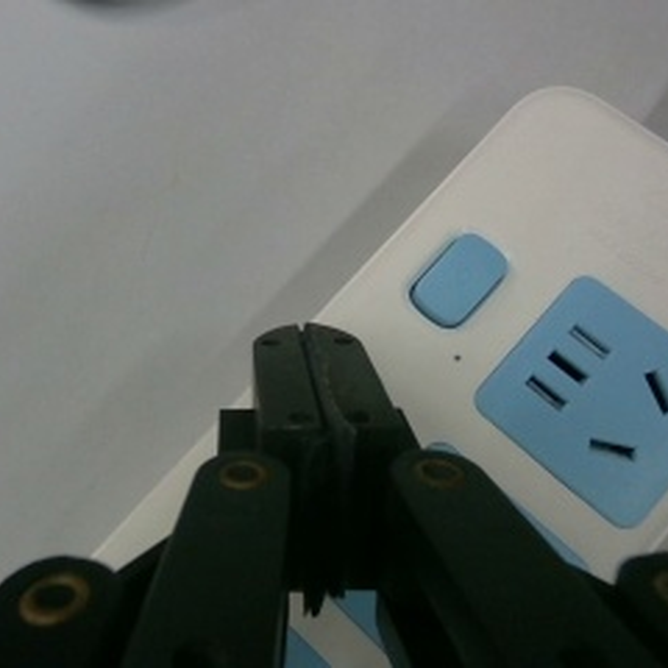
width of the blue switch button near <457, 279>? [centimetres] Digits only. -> 1.2
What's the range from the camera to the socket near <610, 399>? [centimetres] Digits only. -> 10.8
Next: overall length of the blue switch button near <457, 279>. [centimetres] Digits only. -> 1.9
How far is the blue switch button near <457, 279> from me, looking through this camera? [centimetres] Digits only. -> 11.6
